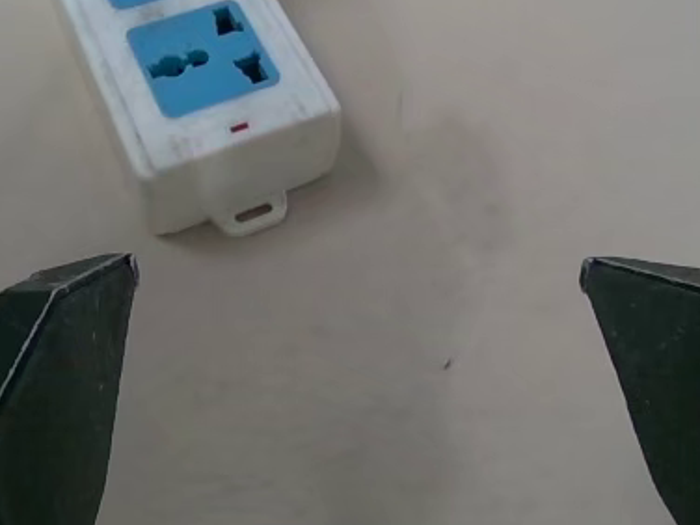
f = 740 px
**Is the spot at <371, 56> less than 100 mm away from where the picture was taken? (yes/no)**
No.

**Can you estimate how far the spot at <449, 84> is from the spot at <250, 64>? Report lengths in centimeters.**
8.0 cm.

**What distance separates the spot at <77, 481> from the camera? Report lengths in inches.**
3.0 in.

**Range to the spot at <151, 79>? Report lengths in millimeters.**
189 mm.

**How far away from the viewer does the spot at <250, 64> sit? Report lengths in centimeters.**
19.9 cm.

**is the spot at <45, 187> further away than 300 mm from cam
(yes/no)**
No.

